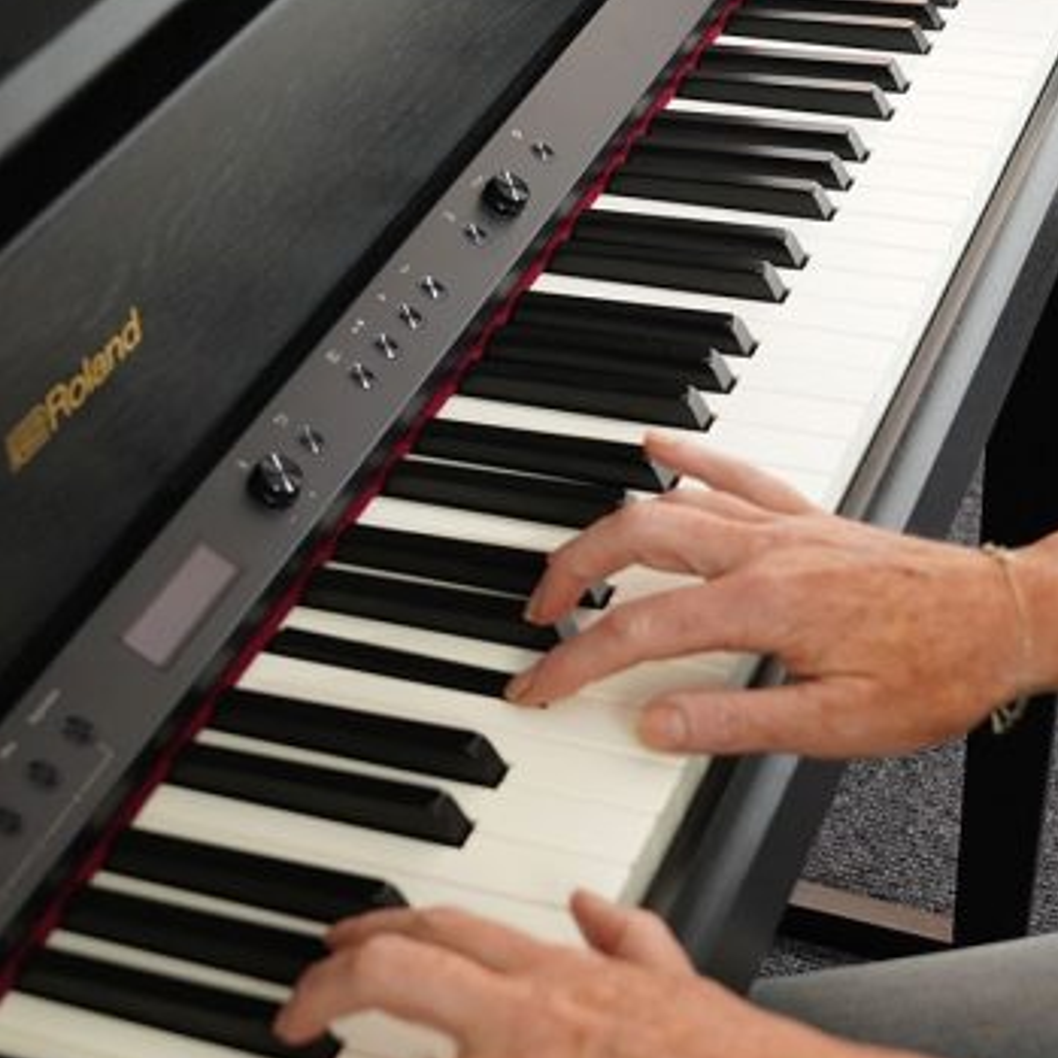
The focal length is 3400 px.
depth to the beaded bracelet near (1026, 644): 1083 millimeters
